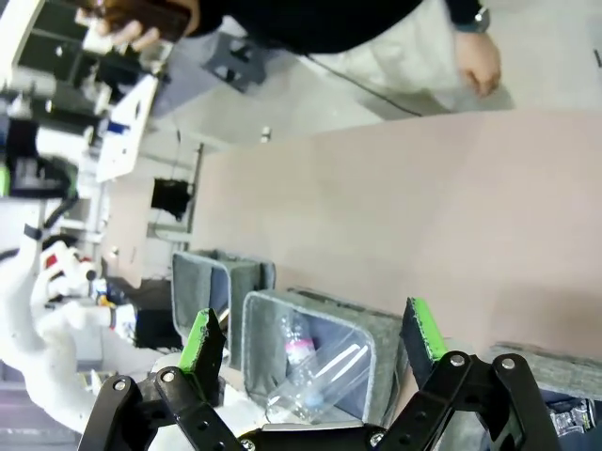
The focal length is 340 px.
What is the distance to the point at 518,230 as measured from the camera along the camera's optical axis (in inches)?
15.28

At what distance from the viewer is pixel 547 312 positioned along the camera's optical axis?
1.104ft

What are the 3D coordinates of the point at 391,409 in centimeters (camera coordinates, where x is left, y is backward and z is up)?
(-15.2, -48.1, -27.5)

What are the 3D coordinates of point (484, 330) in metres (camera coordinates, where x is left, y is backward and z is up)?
(-0.258, -0.407, -0.129)

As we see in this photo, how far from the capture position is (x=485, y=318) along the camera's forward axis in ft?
1.343

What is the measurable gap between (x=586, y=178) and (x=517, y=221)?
4.55 inches

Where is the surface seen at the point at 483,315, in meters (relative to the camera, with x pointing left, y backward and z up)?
(-0.257, -0.413, -0.109)

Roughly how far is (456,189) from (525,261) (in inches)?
6.11

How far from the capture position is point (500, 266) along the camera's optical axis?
15.89 inches

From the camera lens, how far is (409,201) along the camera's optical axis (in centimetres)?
54.6

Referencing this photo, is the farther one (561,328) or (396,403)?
(396,403)

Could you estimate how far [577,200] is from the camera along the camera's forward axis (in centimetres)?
32.2

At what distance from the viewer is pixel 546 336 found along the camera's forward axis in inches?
13.03

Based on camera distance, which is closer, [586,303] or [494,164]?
[586,303]

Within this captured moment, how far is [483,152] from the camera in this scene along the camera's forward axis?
0.444 meters

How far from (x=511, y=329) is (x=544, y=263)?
95mm

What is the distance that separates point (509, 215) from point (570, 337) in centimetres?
18.4

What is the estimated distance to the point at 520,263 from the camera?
38.0 cm

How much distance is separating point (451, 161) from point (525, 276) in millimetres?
212

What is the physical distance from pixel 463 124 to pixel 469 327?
0.306m

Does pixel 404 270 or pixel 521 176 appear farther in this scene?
pixel 404 270
